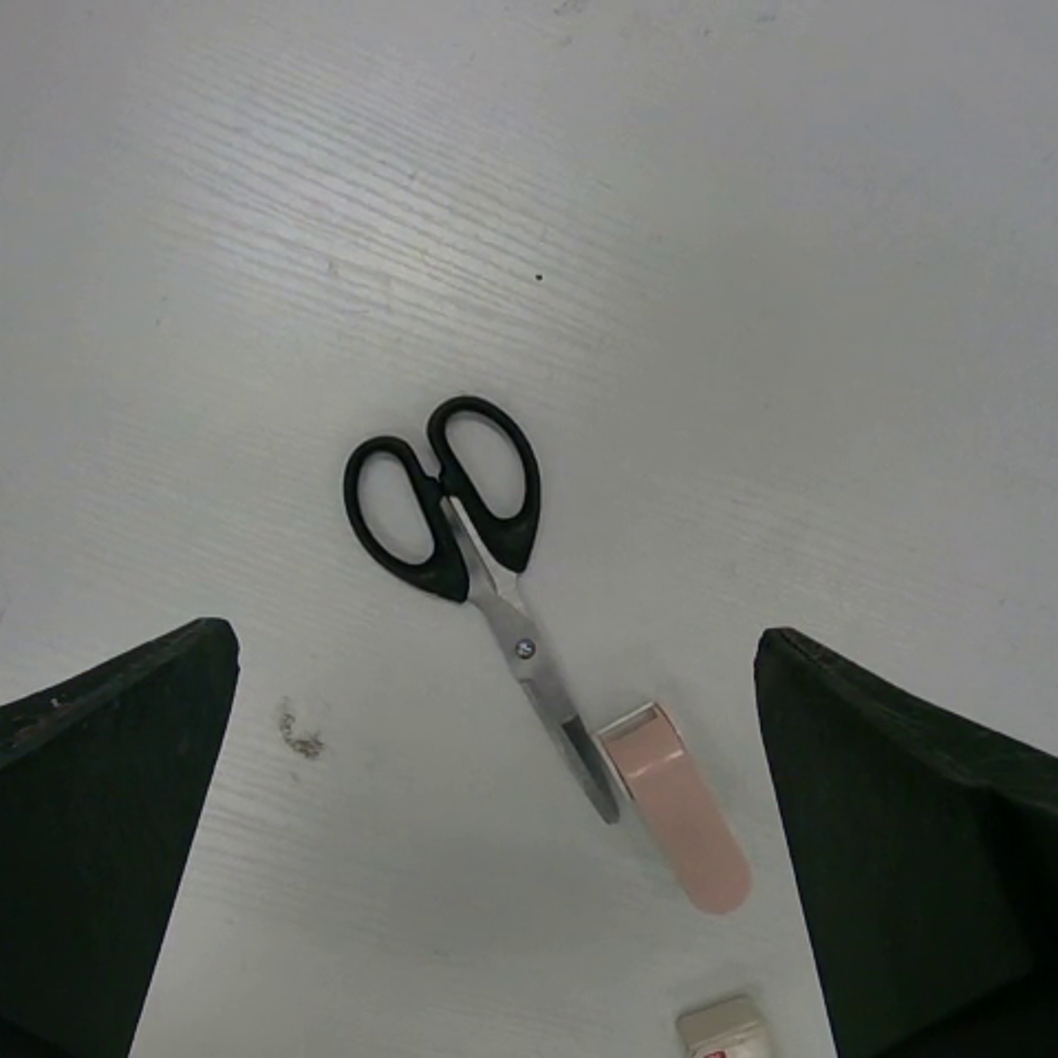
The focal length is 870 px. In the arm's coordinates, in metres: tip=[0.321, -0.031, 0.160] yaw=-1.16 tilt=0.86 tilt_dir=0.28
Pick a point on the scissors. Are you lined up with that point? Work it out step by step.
Scissors: at (474, 563)
Where the gripper would land, going straight down: (445, 581)
Error right in the image ≈ 0.009 m
Error up in the image ≈ 0.006 m
Image right, in the arm's axes = (cos(yaw), sin(yaw)) = (cos(-1.16), sin(-1.16)) = (0.399, -0.917)
Image up, in the arm's axes = (-sin(yaw), cos(yaw)) = (0.917, 0.399)
Move = error right × image right + error up × image up = 0.009 × (0.399, -0.917) + 0.006 × (0.917, 0.399) = (0.009, -0.006) m
Goal = tip + move = (0.321, -0.031) + (0.009, -0.006) = (0.330, -0.037) m
Distance to move = √(0.009² + (-0.006)²) = 0.011 m
Lined up (within 0.02 m)? 0.011 < 0.02, so yes
